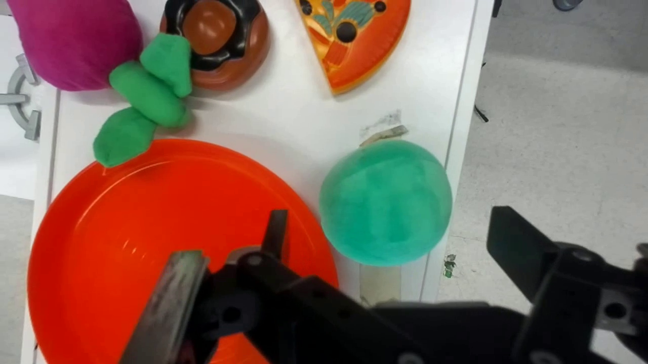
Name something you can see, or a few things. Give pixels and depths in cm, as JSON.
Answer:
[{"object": "toy pizza slice", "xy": [359, 40], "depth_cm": 20.3}, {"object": "magenta ball", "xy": [76, 43], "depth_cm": 18.7}, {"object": "plate", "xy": [152, 217], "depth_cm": 23.1}, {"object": "brown donut", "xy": [253, 45], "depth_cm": 20.1}]

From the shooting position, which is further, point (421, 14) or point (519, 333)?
point (421, 14)

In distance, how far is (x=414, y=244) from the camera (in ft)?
0.56

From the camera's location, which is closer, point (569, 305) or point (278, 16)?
point (569, 305)

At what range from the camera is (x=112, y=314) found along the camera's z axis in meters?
0.24

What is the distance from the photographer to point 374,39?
0.20 metres

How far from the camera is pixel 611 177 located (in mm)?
1006

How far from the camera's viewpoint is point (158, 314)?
9.1 cm

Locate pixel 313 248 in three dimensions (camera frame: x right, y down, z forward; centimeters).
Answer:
(-0.6, 4.0, 21.8)

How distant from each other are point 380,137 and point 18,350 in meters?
1.52

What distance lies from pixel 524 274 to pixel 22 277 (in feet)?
4.87

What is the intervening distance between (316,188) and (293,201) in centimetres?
2.0

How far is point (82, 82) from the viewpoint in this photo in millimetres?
203

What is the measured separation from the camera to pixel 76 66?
0.637ft

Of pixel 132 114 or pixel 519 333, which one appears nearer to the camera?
pixel 519 333

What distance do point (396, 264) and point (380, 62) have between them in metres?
0.11

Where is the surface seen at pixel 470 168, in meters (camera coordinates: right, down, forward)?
(0.410, -0.037, 1.033)

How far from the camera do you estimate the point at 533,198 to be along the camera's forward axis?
1.03m
